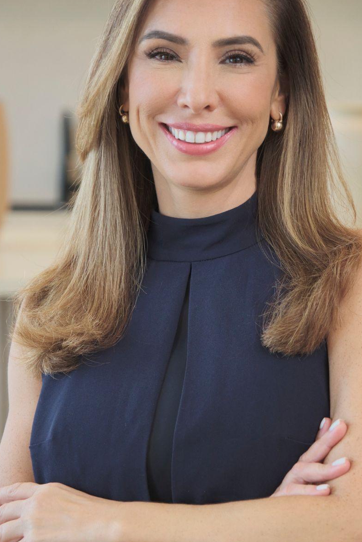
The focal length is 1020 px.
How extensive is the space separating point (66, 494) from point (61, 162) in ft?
13.3

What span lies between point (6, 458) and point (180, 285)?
27 cm

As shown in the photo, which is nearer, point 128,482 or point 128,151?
point 128,482

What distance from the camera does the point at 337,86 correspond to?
484 cm

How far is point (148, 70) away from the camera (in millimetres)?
1083

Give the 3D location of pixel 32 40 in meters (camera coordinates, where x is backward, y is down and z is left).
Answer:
(-4.95, -1.11, 0.71)

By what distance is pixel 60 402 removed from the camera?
1.08 meters

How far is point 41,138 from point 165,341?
4049 mm

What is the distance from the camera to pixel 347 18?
4.83 meters

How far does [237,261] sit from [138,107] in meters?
0.20

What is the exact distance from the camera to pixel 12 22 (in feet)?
16.2

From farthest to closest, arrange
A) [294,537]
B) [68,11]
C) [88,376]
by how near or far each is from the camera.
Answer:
[68,11] > [88,376] > [294,537]

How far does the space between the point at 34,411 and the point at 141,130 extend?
332 mm

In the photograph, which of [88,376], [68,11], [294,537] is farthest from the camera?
[68,11]

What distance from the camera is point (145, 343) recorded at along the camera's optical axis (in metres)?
1.07

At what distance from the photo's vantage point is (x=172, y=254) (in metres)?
1.12

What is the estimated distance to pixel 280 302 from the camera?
1040 millimetres

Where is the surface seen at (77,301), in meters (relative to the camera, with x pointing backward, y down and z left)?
(-1.15, 0.03, 0.12)

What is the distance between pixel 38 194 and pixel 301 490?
4191mm

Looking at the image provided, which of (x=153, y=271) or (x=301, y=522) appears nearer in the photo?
(x=301, y=522)

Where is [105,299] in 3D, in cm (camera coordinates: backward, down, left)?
(-111, 3, 8)

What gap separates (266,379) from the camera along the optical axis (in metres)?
1.01
